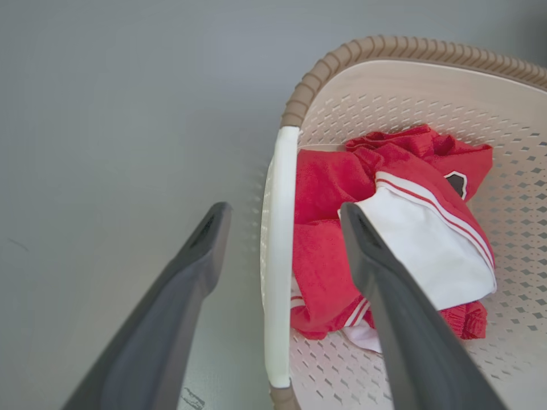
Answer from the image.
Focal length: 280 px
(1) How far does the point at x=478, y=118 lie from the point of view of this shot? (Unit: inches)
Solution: 8.7 in
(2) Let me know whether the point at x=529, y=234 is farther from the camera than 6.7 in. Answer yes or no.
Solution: Yes
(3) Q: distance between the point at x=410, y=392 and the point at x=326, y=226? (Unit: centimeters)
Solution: 16.6 cm
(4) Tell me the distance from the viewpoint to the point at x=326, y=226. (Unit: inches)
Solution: 8.7 in
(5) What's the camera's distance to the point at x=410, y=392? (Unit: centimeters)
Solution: 5.6 cm
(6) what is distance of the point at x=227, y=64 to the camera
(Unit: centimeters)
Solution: 26.8 cm
